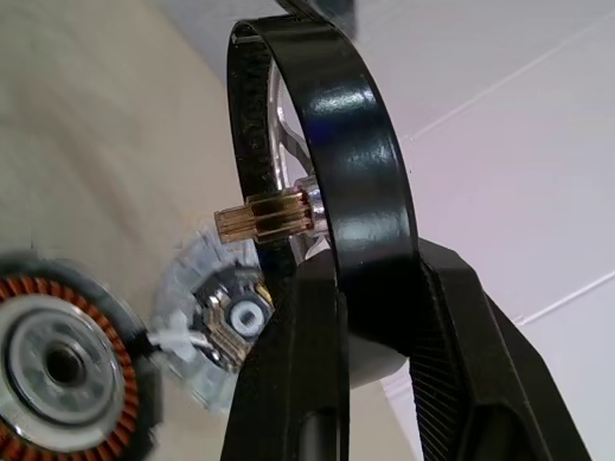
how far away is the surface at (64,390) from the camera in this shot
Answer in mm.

About 174 millimeters

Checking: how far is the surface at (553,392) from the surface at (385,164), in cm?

About 4.3 centimeters

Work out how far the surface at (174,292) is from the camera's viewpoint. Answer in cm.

About 22.1 centimeters

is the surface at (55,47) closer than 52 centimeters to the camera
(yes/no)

Yes

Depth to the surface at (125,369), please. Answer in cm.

About 20.0 centimeters

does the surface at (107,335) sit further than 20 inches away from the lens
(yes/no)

No

